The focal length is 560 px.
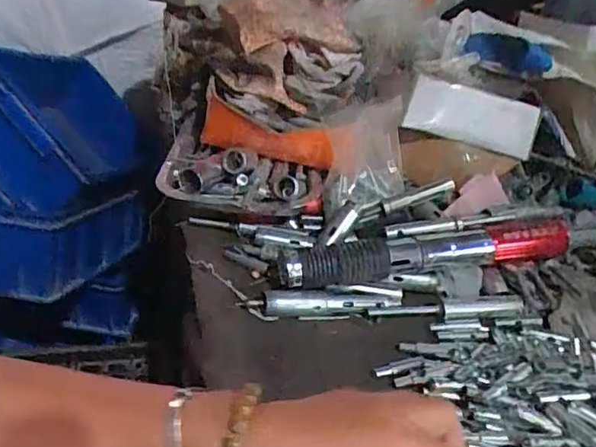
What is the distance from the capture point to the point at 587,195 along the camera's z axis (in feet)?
2.259

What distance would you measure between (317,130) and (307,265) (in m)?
0.157

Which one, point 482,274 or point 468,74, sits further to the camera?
point 468,74

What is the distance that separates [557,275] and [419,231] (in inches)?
6.35

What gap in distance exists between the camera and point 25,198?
83.0 centimetres

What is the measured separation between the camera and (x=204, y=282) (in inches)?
21.83

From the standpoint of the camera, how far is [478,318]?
1.863 ft

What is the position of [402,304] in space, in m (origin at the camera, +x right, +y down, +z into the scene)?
(0.103, 0.081, 0.572)

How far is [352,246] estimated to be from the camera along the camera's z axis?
544 mm

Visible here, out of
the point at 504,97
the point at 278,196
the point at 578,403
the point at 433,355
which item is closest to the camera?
the point at 578,403

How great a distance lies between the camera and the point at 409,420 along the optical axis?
352 millimetres

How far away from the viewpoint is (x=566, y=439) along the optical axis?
428 millimetres

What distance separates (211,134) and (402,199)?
0.223m

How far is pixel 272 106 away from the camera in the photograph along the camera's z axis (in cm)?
61.2

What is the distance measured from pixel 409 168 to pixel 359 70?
0.419 ft

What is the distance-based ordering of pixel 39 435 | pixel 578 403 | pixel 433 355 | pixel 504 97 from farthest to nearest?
pixel 504 97 → pixel 433 355 → pixel 578 403 → pixel 39 435

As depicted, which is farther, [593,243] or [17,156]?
[17,156]

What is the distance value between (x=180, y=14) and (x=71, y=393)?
50.0 centimetres

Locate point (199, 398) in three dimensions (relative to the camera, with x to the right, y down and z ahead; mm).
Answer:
(-61, 108, 344)

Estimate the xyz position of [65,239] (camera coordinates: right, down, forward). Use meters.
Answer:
(-0.391, 0.027, 0.913)

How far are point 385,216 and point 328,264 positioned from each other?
4.51 inches

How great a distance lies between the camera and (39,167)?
82.4 cm

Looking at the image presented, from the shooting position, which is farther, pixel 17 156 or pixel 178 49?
pixel 17 156
